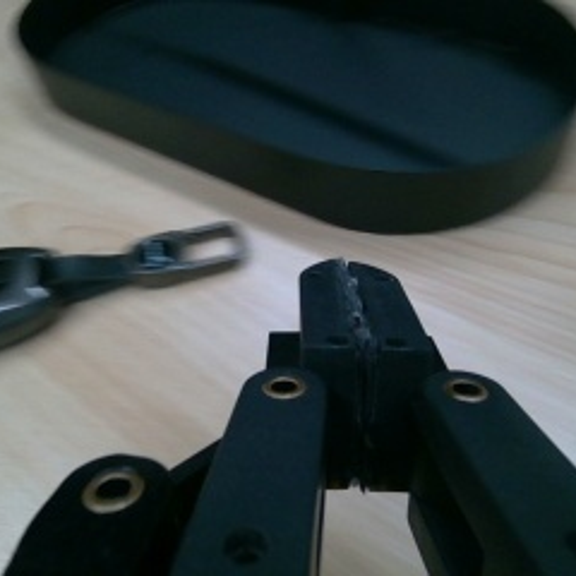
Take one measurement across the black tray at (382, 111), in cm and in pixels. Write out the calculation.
Actual size ≈ 23.0 cm
Edge pixels: (75, 116), (572, 116)
Apparent size = 572 − 75 = 497 px
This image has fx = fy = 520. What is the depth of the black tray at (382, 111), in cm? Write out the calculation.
Distance = focal length × actual size ÷ apparent size = 520 × 23.0 ÷ 497 = 24.1 cm
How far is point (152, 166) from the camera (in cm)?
23.4
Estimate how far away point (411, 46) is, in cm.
27.6
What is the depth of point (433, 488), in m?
0.072
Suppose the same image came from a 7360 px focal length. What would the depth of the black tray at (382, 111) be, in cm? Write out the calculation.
Distance = focal length × actual size ÷ apparent size = 7360 × 23.0 ÷ 497 = 340.6 cm
